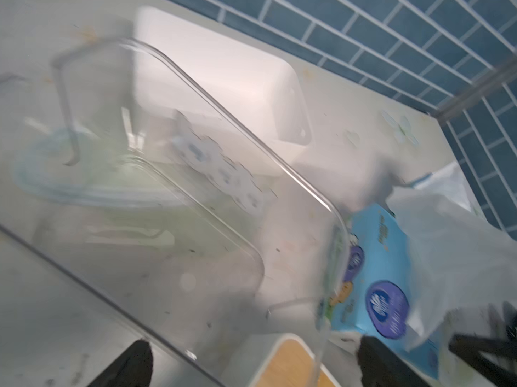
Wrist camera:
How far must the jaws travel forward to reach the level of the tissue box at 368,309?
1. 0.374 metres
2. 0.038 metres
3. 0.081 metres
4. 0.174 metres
3
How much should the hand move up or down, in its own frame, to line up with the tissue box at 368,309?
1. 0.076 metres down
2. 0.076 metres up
1
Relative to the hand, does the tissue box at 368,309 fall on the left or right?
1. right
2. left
1
